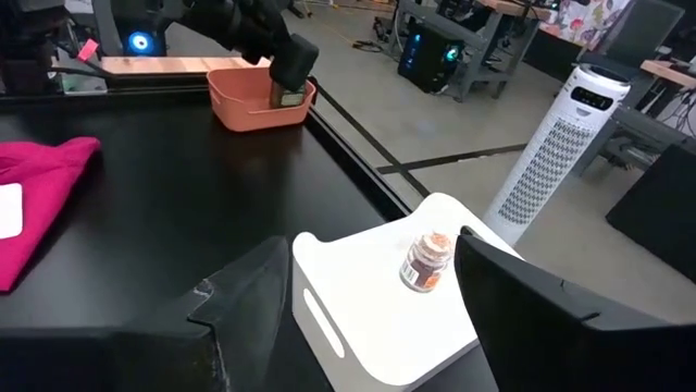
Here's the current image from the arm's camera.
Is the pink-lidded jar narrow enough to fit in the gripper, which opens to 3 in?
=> yep
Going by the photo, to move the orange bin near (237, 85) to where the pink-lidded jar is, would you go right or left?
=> right
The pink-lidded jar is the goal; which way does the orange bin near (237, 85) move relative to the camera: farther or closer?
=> closer
